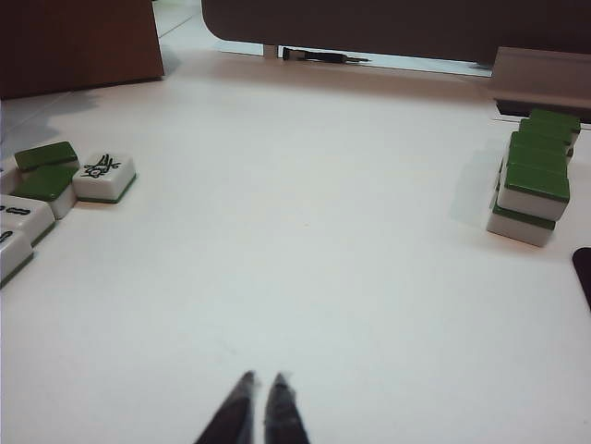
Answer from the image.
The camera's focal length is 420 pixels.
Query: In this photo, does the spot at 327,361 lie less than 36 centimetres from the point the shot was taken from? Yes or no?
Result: yes
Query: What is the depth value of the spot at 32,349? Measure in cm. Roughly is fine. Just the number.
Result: 23
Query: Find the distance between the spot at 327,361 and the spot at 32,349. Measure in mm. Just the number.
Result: 164
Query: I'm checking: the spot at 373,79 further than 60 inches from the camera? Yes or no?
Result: no
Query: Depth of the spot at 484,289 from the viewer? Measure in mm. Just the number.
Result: 284
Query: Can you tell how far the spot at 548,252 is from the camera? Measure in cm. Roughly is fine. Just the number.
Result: 32
